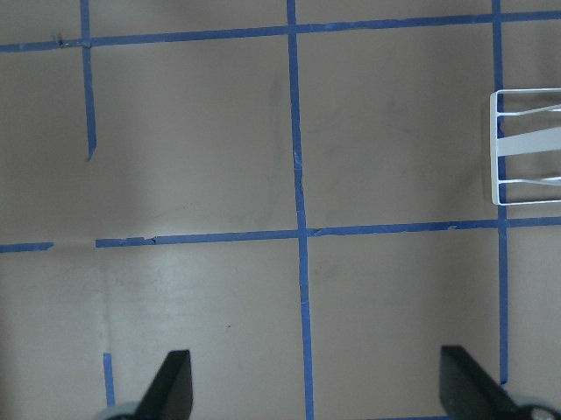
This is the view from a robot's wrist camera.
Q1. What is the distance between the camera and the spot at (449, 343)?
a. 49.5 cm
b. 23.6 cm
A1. a

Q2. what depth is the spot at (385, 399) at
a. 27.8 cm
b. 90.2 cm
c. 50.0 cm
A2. c

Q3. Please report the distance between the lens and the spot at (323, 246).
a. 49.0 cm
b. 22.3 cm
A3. a

